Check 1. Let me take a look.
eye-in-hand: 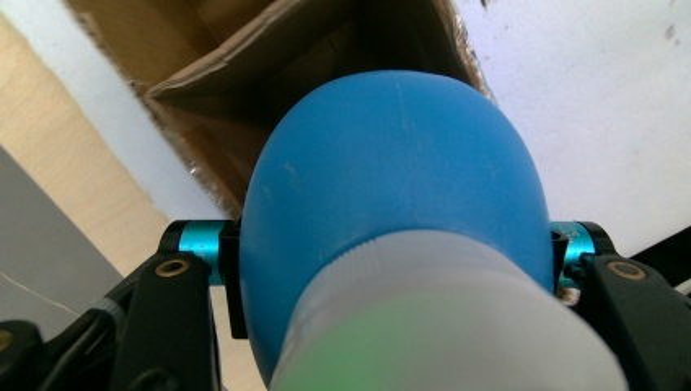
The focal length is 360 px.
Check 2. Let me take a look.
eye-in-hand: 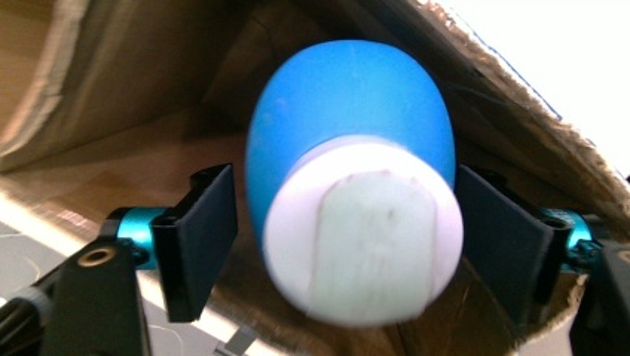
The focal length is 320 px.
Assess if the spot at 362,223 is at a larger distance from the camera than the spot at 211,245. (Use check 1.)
no

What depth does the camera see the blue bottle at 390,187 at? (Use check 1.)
The camera is separated from the blue bottle at 390,187 by 0.080 m.

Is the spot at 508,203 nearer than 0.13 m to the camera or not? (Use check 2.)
yes

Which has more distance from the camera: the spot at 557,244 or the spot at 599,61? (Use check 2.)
Of the spot at 599,61 and the spot at 557,244, the one farther from the camera is the spot at 599,61.

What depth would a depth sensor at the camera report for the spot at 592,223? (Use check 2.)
The spot at 592,223 is at a depth of 0.075 m.

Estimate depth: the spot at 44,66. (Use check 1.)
As far as I can tell, the spot at 44,66 is 0.265 m from the camera.

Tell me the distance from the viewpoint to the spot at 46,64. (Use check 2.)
The z-distance from the camera to the spot at 46,64 is 0.075 m.

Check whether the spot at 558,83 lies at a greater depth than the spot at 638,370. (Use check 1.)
yes

